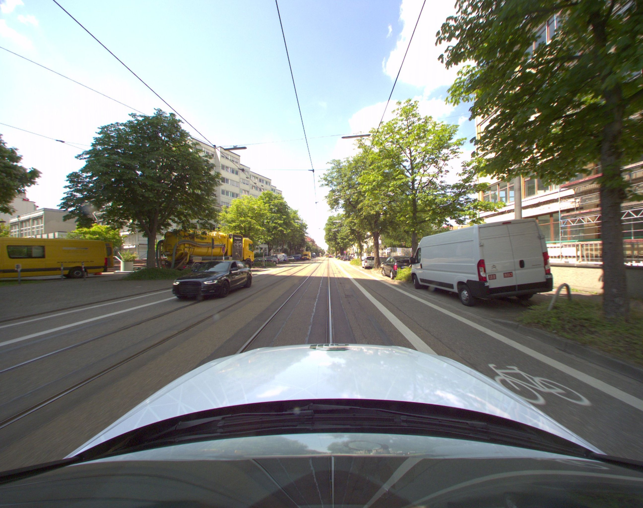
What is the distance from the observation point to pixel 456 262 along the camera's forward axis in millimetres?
7869

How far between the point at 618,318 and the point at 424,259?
635cm

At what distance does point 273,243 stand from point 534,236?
145 feet

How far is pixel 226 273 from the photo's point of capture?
32.1ft

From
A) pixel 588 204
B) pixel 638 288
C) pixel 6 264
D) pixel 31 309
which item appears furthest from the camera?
pixel 588 204

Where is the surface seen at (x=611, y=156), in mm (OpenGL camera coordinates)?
(5006, 1662, -4224)

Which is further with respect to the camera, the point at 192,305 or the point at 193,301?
the point at 193,301

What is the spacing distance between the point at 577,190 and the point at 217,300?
24324 millimetres

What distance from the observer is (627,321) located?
4.02 meters

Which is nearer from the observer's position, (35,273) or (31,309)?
(31,309)

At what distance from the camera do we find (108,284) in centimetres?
1326

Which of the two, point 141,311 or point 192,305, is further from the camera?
point 192,305

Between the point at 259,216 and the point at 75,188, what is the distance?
22.6 meters

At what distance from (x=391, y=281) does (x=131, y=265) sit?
22992 mm

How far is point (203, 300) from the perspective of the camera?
8.63 m

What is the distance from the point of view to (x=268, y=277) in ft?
59.1

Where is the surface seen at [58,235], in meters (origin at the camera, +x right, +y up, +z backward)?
(-33.55, 2.17, -30.14)

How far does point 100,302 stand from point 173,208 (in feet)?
36.1

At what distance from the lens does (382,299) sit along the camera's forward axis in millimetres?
8671

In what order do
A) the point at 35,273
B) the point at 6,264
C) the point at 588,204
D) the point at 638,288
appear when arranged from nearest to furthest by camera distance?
the point at 638,288 → the point at 6,264 → the point at 35,273 → the point at 588,204

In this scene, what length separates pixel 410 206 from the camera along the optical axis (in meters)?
14.0

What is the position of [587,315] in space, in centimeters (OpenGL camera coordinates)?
(491, -116, -451)

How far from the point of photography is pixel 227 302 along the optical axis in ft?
26.4
